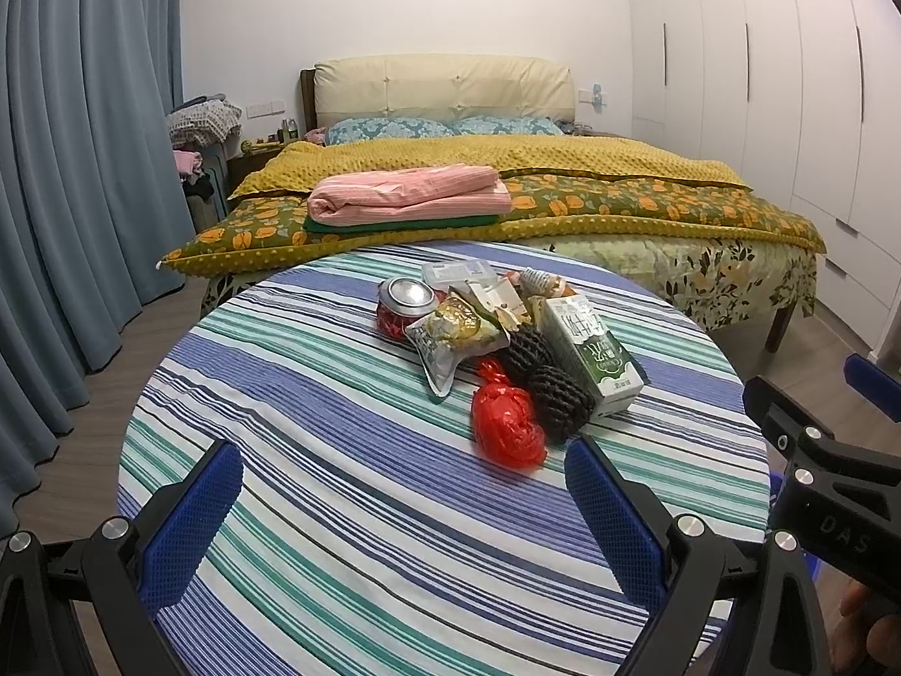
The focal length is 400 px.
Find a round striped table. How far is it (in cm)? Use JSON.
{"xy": [340, 518], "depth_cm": 25.3}
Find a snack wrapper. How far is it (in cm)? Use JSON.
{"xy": [454, 336], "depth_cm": 35.2}
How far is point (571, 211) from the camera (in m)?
0.69
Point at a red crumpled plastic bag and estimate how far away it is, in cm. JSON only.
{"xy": [507, 420], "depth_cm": 27.9}
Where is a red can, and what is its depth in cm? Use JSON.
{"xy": [405, 304], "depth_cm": 40.2}
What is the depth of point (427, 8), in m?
1.90
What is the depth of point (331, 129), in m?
1.99
